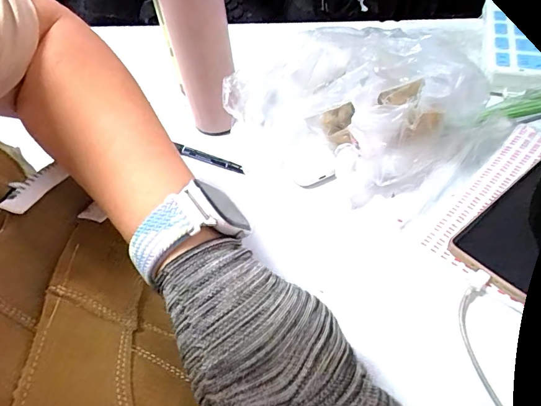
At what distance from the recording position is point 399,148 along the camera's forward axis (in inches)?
14.81

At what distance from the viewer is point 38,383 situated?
17.9cm

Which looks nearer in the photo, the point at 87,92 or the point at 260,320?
the point at 260,320

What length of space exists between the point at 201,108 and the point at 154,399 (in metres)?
0.343

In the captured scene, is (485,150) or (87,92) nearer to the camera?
(87,92)

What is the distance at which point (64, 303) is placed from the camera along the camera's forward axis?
0.680 feet

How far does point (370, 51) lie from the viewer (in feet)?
1.244

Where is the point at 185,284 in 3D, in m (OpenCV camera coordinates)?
(-0.043, 0.041, 0.193)

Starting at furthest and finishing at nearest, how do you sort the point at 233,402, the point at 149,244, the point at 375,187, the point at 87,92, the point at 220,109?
the point at 220,109 > the point at 375,187 > the point at 87,92 > the point at 149,244 > the point at 233,402

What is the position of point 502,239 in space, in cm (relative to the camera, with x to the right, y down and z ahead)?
(22.9, 3.6, 37.8)

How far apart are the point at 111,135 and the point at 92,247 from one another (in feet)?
0.262

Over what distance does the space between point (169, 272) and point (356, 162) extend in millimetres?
254

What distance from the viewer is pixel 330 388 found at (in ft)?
0.593

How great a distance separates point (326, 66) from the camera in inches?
15.55

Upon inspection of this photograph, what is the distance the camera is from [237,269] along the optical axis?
20.0 cm

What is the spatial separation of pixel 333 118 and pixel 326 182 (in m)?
0.077

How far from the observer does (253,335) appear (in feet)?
0.596

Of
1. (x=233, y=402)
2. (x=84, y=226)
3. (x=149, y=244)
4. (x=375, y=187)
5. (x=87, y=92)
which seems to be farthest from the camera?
(x=375, y=187)

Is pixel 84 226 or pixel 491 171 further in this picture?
pixel 491 171

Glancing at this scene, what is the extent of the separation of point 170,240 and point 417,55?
0.291 meters

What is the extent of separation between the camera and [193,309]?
0.617 feet

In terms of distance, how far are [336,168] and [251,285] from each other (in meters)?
0.236

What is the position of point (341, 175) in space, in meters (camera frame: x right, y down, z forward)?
(0.075, -0.029, 0.407)
